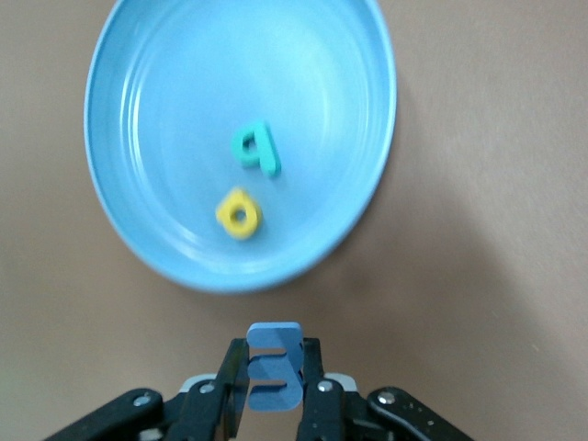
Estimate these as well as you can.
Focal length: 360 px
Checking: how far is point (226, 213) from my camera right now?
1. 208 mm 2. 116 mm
1. 208 mm
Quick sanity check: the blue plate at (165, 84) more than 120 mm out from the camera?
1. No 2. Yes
2. Yes
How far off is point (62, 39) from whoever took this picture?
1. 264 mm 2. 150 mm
1. 264 mm
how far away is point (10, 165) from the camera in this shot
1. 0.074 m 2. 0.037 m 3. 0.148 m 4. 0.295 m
4. 0.295 m
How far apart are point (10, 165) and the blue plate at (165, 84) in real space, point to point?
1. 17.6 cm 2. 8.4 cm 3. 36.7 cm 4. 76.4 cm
1. 17.6 cm
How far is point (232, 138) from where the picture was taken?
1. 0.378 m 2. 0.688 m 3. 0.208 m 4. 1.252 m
3. 0.208 m
